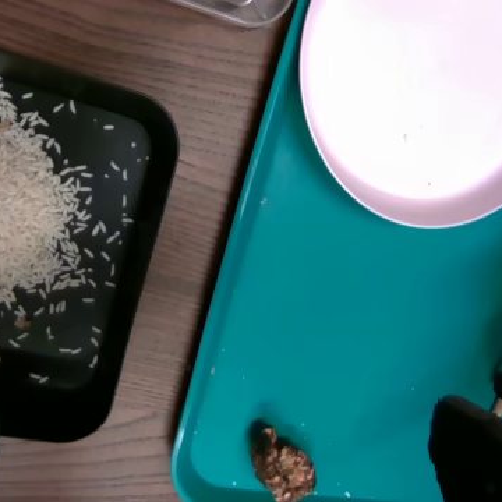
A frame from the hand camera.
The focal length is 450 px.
Does the plate at pixel (442, 81) lie to the right of the claw here? True or false?
True.
I need the gripper to get away from the plate at pixel (442, 81). In the image, should it go down or up?
Down.
Will the fingertips go beyond the plate at pixel (442, 81) if the gripper is pushed forward 0.3 m? True or false?
True.
